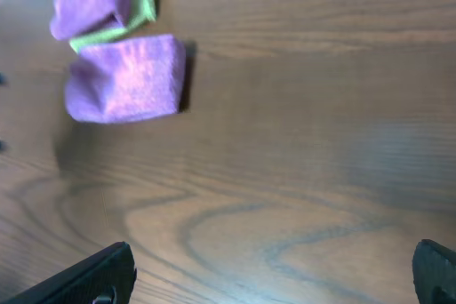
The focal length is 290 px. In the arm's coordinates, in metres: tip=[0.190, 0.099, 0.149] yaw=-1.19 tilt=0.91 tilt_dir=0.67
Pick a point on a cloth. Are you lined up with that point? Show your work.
Cloth: at (124, 85)
Spot straight below the gripper: (338, 280)
Offset right in the picture: about -0.241 m
Offset up in the picture: about 0.228 m
Picture right, in the arm's axes = (cos(yaw), sin(yaw)) = (cos(-1.19), sin(-1.19)) = (0.372, -0.928)
Picture up, in the arm's axes = (-sin(yaw), cos(yaw)) = (0.928, 0.372)
Move = offset right * picture right + offset up * picture up = -0.241 * (0.372, -0.928) + 0.228 * (0.928, 0.372) = (0.122, 0.308) m
Goal = tip + move = (0.190, 0.099) + (0.122, 0.308) = (0.312, 0.407) m
Length of the move = sqrt(0.122^2 + 0.308^2) = 0.331 m
Lined up (within 0.02 m)? 0.331 >= 0.02, so no
